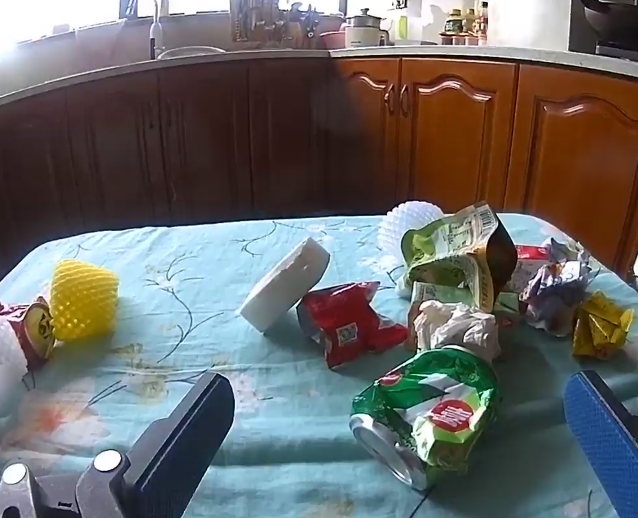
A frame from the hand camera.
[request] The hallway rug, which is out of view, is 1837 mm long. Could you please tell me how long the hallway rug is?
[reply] The hallway rug is 1837 mm long.
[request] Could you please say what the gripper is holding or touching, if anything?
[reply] Nothing, it appears empty.
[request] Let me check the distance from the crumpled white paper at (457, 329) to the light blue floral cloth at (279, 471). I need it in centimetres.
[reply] 15.2 cm
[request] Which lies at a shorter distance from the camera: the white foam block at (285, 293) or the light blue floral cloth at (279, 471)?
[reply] The light blue floral cloth is the nearer one.
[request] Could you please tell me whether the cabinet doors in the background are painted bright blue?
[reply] No, they are brown.
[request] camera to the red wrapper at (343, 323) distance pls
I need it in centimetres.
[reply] Its depth is about 31.7 cm.
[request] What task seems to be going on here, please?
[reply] The gripper seems to be about to pick up or sort pieces of rubbish on a cloth-covered table.
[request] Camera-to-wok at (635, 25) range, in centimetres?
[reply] Looks like 68.1 cm.
